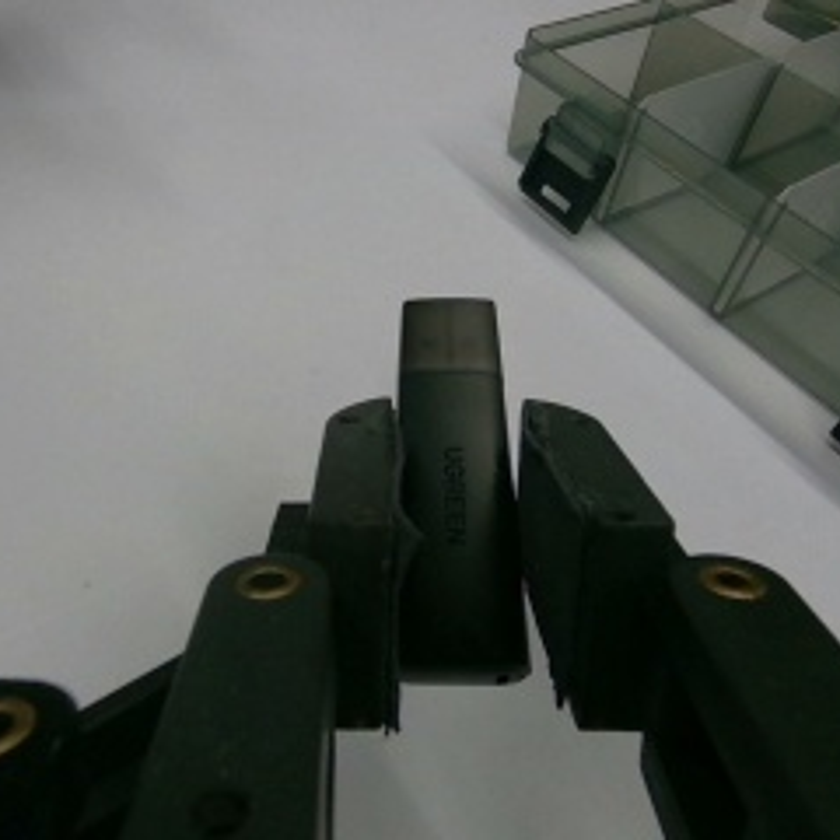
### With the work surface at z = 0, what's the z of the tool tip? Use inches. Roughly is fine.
roughly 2 inches

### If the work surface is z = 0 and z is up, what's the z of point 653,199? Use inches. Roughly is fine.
roughly 1 inch

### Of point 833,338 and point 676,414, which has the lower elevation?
point 676,414

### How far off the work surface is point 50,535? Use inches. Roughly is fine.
roughly 0 inches

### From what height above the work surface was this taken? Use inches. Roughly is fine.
roughly 6 inches

